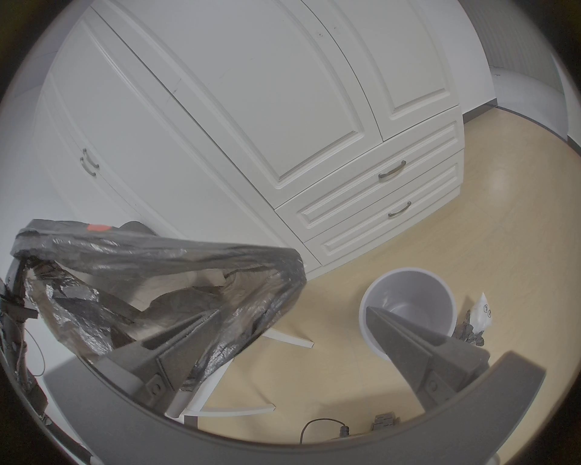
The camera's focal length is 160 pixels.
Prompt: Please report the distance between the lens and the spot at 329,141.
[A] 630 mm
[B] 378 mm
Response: B

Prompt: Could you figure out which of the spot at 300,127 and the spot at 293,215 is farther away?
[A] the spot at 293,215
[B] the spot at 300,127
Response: A

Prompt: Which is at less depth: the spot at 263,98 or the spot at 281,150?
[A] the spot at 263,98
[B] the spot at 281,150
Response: A

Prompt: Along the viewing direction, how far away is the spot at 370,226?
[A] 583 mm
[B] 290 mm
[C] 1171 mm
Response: A

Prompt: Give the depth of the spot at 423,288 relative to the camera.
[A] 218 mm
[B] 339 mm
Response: B

